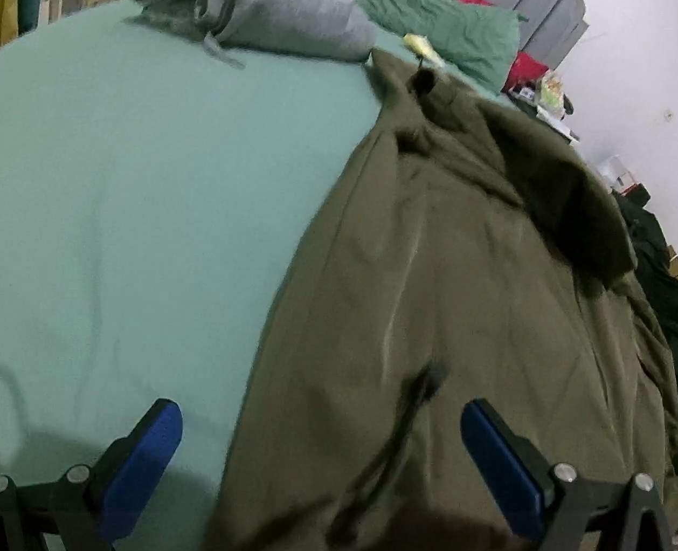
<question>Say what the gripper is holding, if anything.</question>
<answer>Nothing</answer>
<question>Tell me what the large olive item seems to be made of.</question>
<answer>It seems to be made of woven fabric.</answer>
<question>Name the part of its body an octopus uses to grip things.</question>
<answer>An octopus grips things with the suckers on its arms.</answer>
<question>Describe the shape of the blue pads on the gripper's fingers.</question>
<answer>They are flat and roughly rectangular, and look slanted from this view.</answer>
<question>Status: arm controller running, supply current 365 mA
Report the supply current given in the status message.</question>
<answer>365 mA</answer>
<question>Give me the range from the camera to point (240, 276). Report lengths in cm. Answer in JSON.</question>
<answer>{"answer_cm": 14.7}</answer>
